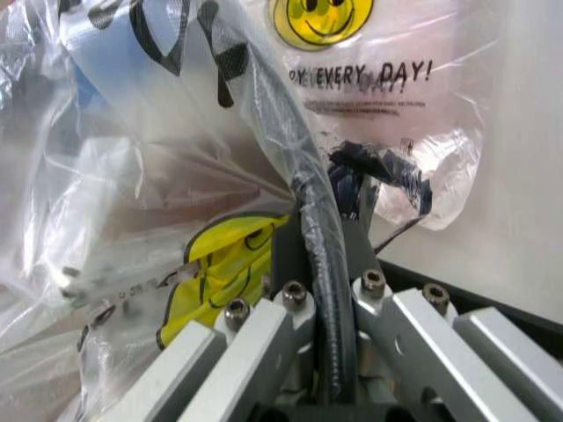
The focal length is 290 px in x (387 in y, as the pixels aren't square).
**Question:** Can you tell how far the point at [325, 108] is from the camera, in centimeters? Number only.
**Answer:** 35.1

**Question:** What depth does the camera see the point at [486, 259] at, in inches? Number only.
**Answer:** 15.3

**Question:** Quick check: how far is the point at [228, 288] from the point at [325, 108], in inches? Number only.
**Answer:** 10.2

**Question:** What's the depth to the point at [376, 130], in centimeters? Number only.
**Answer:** 32.0

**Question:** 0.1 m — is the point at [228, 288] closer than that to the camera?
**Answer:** no

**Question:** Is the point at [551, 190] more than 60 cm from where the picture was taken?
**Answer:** no

